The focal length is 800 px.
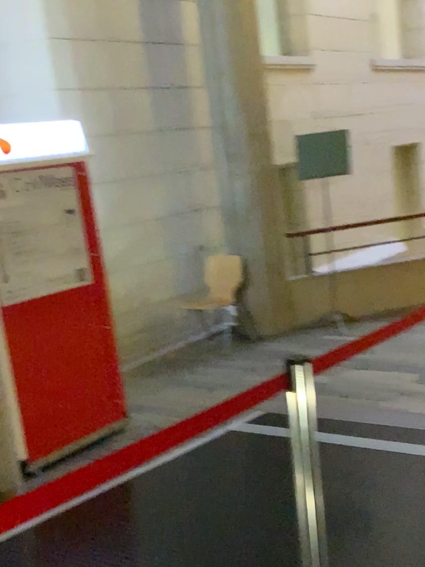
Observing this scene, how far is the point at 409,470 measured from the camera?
4003 millimetres

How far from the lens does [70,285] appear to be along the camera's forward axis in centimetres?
492

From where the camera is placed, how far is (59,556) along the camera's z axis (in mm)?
3316

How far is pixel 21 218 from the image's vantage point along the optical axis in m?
4.77

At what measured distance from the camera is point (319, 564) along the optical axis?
2.43 metres

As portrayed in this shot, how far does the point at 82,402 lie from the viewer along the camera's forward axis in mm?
4906

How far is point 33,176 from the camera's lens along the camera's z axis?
4.79 metres

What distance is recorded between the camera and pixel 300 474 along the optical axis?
209cm

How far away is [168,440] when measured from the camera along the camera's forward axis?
1.69 metres
